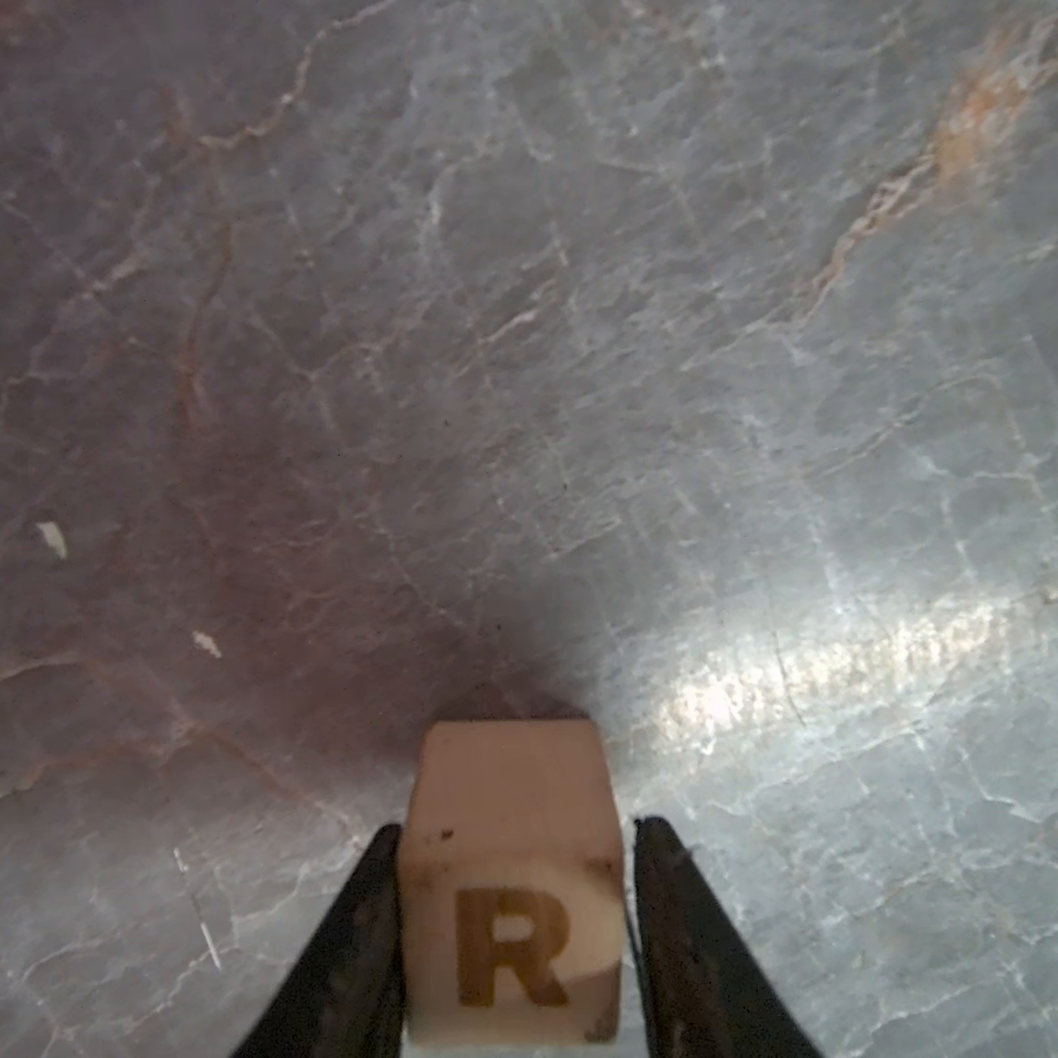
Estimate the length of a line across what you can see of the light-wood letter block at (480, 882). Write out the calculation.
True span ≈ 2.9 cm
Edges: (400, 882), (622, 882)
Apparent span = 622 - 400 = 222 px
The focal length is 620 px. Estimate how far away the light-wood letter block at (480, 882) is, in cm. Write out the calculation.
Distance from the camera = focal length × true span / apparent span = 620 × 2.9 / 222 = 8.1 cm
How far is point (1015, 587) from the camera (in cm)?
10.5
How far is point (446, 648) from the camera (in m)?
0.11
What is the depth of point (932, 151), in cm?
9.1
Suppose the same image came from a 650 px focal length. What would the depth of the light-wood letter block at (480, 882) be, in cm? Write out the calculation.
Distance from the camera = focal length × true span / apparent span = 650 × 2.9 / 222 = 8.5 cm
